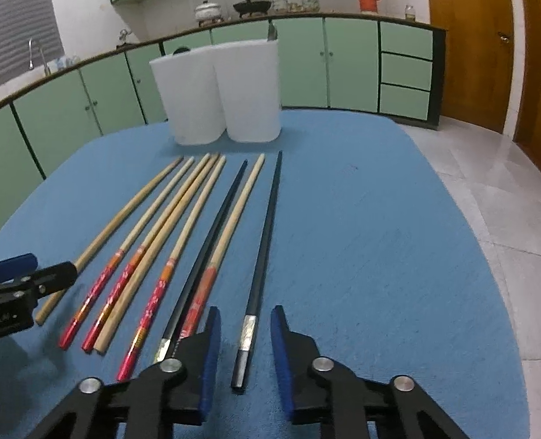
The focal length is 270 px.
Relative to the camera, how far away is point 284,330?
0.095 metres

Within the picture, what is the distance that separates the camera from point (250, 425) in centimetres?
9.4

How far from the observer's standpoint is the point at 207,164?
0.911 feet

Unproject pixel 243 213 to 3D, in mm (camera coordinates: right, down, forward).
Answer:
(-21, -5, 212)

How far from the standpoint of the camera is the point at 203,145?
12.96 inches

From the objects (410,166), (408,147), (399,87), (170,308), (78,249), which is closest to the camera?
(170,308)

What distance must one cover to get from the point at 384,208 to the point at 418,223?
31 mm

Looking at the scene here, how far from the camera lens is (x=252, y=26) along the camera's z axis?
156.0cm

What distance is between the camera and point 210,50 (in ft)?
0.797

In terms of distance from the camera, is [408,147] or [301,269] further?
[408,147]

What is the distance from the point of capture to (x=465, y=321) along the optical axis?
0.396 feet

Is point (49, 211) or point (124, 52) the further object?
point (124, 52)

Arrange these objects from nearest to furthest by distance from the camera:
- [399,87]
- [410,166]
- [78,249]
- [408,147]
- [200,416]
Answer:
[200,416]
[78,249]
[410,166]
[408,147]
[399,87]

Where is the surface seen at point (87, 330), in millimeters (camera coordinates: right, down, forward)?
(-117, 69, 133)

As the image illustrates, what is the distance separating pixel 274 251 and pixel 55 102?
1.613 meters

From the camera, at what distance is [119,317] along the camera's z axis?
0.138 meters

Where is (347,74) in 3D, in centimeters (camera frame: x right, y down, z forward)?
(55.0, -100.8, 162.6)

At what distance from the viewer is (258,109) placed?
0.289 meters

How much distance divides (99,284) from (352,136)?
312 mm

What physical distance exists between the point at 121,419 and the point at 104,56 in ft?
6.444

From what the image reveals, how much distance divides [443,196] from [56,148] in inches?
65.58

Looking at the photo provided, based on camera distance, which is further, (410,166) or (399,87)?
(399,87)

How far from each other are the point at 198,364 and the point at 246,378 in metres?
0.049
